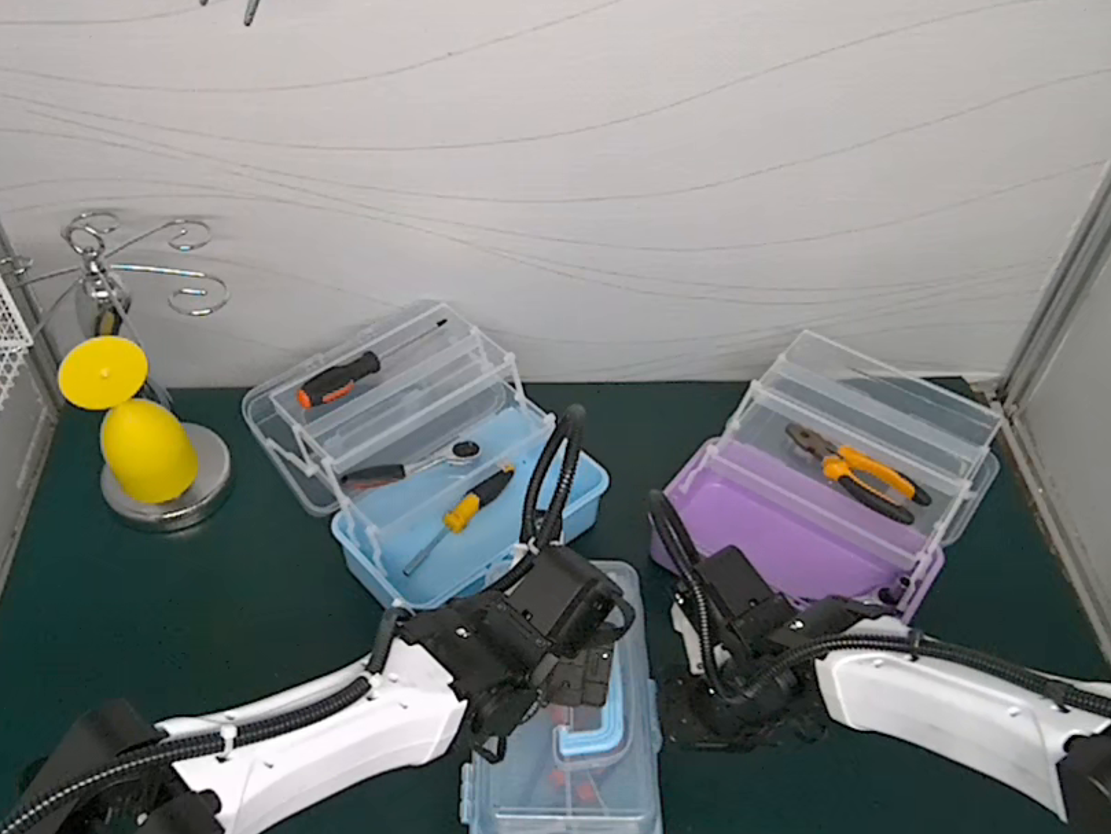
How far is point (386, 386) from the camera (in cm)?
104.7
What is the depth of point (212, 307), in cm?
91.6
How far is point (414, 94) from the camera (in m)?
0.958
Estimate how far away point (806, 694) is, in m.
0.657
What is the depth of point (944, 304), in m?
1.183
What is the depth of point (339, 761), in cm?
52.0
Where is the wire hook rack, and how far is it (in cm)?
(95, 274), 91.7 cm
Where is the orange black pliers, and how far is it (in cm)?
(871, 481), 106.6 cm
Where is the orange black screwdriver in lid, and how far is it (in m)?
(334, 385), 1.030 m
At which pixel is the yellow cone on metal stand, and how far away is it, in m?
(159, 470), 0.971 m
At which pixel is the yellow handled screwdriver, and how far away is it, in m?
(460, 515), 1.091 m
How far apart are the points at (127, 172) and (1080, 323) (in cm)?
106.7
